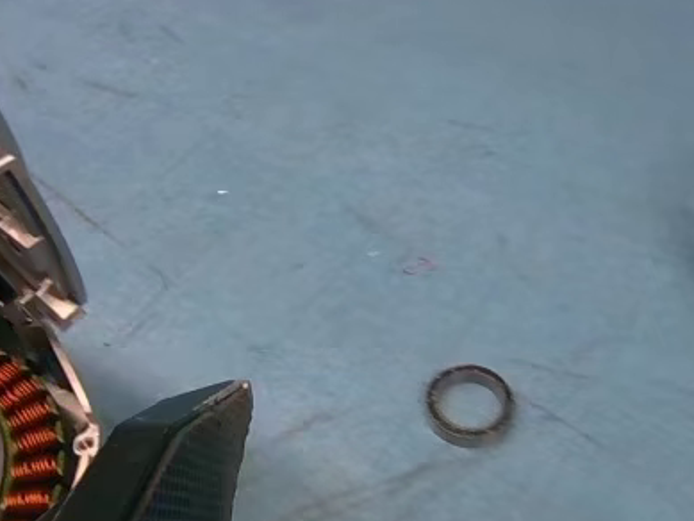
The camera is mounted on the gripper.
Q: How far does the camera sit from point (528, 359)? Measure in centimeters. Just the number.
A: 17
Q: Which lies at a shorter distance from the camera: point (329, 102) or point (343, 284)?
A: point (343, 284)
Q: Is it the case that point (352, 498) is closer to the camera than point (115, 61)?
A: yep
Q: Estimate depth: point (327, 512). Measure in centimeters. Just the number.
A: 15
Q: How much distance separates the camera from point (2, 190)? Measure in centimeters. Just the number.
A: 11
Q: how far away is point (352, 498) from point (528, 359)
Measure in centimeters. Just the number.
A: 6
